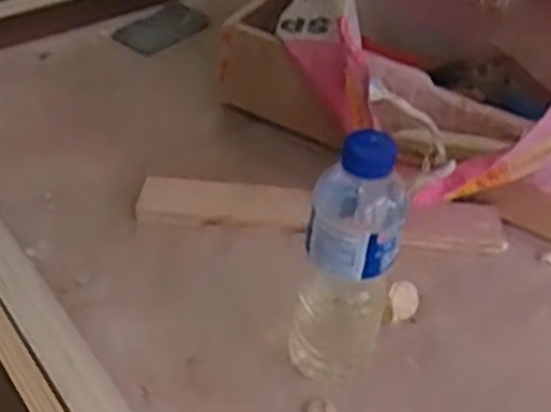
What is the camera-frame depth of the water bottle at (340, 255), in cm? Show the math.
Opposite edges: (374, 129), (325, 381)
Actual size across the view: about 17.2 cm
Size in the image = sqrt((374 - 325)^2 + (381 - 129)^2) = 257 px
Focal length: about 820 px
Depth = focal length * actual size / size in the image = 820 * 17.2 / 257 = 54.9 cm
